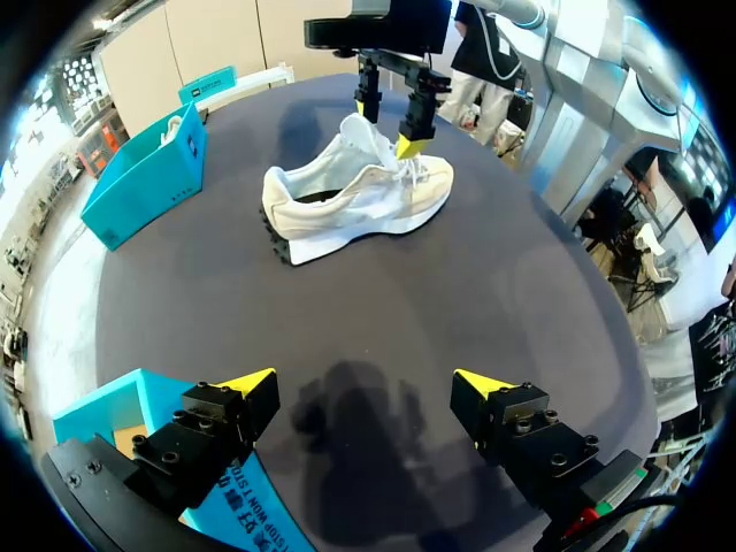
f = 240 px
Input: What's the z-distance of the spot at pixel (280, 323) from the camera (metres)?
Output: About 0.275 metres
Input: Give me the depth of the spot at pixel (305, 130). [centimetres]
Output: About 49.6 centimetres
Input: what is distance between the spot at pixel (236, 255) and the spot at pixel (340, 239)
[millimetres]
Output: About 159 millimetres
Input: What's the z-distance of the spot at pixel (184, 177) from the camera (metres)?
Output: About 0.353 metres
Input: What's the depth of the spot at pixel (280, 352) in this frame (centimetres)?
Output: About 25.8 centimetres
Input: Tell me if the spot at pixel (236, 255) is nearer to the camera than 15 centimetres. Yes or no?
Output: No
